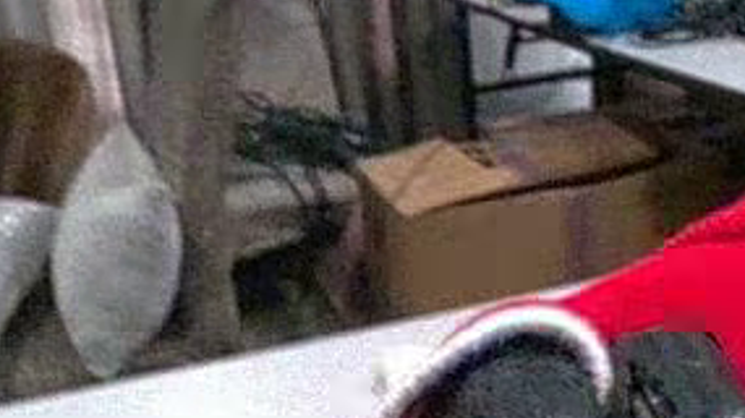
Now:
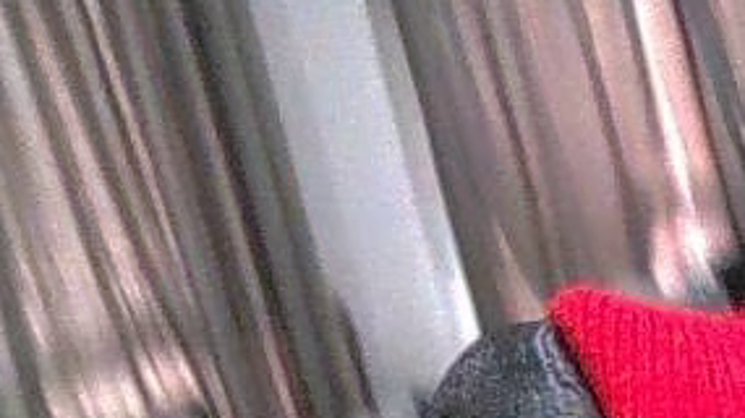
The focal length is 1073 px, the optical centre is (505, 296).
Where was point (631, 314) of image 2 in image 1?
moved
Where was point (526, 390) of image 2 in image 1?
on the gripper
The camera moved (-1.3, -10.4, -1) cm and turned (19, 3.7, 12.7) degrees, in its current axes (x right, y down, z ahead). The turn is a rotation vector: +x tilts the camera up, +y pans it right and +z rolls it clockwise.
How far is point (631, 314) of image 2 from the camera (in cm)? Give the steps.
Match in image 1: it moved, so can't triangulate
Depth by eye ~ 8.7 cm
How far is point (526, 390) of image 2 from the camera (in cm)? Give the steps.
Match in image 1: it moves with the camera, so can't triangulate
Depth by eye ~ 7.5 cm
